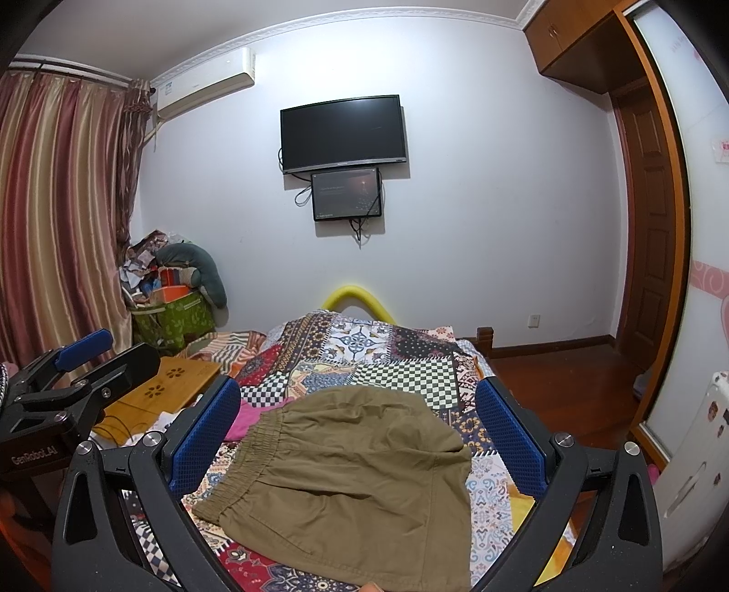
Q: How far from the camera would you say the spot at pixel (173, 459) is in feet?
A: 0.2 ft
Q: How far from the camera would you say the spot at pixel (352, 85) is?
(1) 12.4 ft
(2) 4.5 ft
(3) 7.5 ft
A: (2) 4.5 ft
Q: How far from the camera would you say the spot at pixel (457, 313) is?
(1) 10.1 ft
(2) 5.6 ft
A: (2) 5.6 ft
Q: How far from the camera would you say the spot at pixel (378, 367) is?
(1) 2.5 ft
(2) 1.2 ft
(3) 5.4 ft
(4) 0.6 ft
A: (1) 2.5 ft
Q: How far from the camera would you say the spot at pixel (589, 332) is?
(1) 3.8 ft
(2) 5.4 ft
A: (2) 5.4 ft
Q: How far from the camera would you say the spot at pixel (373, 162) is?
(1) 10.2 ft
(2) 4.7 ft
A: (2) 4.7 ft
